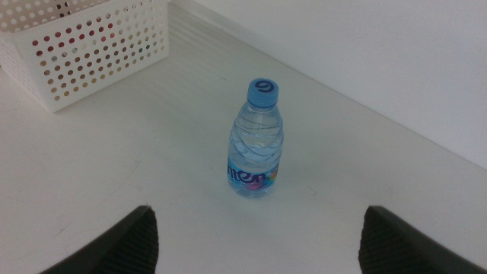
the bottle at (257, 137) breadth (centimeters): 5.8
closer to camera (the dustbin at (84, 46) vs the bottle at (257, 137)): bottle
